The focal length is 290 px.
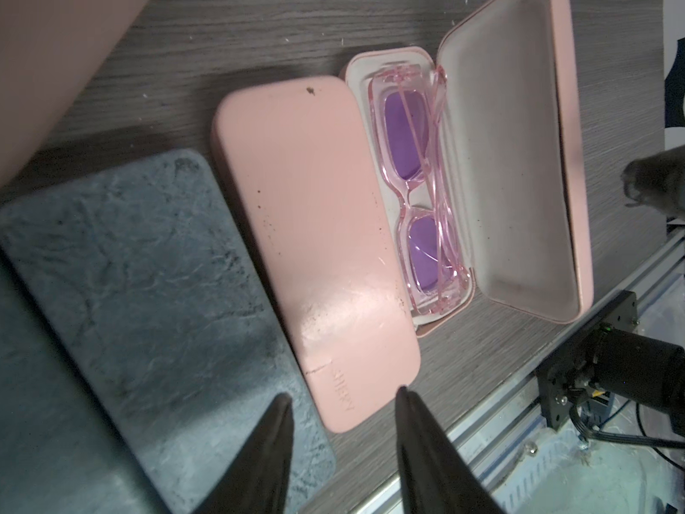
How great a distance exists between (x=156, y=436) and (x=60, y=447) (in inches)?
1.02

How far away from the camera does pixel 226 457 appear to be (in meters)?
0.117

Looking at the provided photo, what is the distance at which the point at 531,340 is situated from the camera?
281 millimetres

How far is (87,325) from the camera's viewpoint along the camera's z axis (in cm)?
9.4

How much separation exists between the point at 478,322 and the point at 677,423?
0.637 feet

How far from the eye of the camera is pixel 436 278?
0.655ft

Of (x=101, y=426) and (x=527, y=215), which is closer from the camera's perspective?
(x=101, y=426)

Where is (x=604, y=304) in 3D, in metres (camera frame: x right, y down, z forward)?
(0.313, 0.053, 0.346)

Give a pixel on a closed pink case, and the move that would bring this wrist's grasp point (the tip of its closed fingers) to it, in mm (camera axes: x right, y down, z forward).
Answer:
(309, 249), offset (-14, -51, 32)

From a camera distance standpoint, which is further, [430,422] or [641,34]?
[641,34]

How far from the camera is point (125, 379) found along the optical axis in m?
0.099

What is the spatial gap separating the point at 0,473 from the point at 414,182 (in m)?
0.207

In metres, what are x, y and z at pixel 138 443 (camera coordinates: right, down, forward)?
(-0.072, 0.062, 0.103)

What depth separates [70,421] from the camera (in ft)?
0.305

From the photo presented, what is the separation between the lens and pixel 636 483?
425mm

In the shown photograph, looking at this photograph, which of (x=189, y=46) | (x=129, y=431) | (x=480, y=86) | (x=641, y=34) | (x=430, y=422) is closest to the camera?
(x=430, y=422)

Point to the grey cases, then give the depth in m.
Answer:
(122, 288), 0.097 m

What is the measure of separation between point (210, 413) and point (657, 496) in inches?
28.68

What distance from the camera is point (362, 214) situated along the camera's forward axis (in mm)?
140
